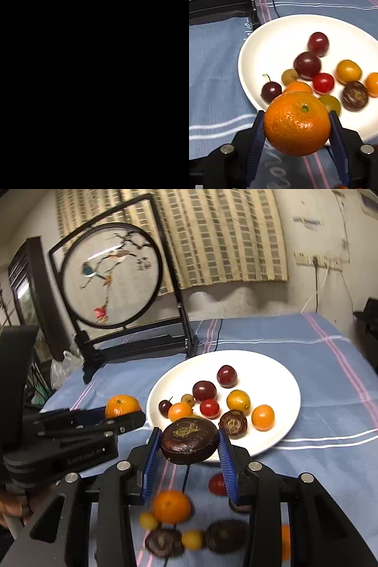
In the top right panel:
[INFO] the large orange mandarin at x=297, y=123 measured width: 4.1 cm
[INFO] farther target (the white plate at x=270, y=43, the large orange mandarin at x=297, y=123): the white plate
